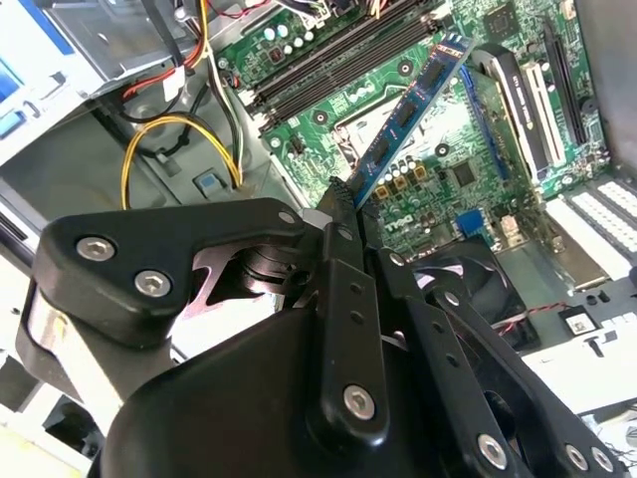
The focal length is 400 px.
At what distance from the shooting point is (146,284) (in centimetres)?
7.1

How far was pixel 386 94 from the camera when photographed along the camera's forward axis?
30.6 centimetres

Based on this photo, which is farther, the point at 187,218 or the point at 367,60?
the point at 367,60

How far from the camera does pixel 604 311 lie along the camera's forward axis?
23.8cm

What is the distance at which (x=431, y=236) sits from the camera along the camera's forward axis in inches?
14.70

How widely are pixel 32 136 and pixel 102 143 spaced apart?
147 millimetres

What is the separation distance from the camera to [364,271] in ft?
0.39

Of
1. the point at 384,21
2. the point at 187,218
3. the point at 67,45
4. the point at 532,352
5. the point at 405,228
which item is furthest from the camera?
the point at 405,228

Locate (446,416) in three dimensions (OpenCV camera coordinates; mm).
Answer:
(23, 31, 69)

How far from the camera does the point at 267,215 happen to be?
10.9 cm

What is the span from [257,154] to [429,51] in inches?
6.34

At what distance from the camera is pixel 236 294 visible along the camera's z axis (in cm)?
10.8

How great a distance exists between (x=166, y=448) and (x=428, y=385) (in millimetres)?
48

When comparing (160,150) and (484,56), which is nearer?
(484,56)

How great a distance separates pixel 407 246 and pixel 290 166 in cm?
13.6

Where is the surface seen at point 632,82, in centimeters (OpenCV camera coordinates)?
(21.0, -10.3, 26.0)

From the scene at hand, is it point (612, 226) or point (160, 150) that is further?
point (160, 150)

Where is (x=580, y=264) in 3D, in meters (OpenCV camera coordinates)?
(0.189, 0.020, 0.280)

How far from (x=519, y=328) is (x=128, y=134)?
0.33 meters

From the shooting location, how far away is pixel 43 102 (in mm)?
175

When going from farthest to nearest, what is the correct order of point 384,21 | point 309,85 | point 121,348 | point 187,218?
1. point 309,85
2. point 384,21
3. point 187,218
4. point 121,348

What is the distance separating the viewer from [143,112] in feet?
1.07

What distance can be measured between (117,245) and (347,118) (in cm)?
26.4
